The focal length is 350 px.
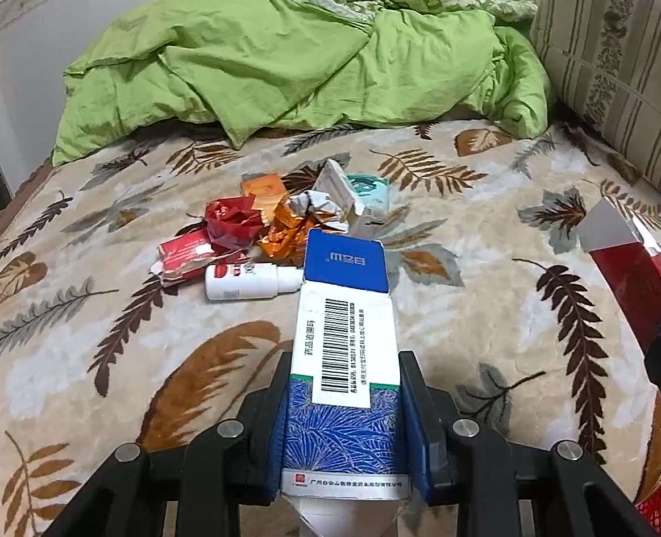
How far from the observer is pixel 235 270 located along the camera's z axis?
0.926 ft

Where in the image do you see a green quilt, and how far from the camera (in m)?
(304, 58), 0.532 m

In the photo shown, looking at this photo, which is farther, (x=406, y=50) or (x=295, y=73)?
(x=406, y=50)

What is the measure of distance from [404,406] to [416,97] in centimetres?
62.1

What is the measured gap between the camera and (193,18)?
45.9cm

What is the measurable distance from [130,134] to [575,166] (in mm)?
838

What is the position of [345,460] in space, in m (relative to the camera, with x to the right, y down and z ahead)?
(0.003, 0.050, 0.081)

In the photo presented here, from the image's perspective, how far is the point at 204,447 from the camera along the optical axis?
71 millimetres

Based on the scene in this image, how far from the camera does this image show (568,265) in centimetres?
30.3

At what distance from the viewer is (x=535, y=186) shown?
16.69 inches

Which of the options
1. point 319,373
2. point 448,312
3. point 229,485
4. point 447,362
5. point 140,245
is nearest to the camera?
point 229,485

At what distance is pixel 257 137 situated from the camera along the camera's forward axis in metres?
0.568

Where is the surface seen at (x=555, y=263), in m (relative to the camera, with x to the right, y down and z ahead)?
(0.231, -0.006, 0.308)

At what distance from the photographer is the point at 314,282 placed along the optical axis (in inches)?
5.00

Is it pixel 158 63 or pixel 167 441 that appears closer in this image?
pixel 167 441

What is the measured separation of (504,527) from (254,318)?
0.252 metres

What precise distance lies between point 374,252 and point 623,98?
670mm

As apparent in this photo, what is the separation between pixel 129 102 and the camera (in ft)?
1.646

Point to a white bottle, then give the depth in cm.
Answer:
(250, 281), 28.2 cm
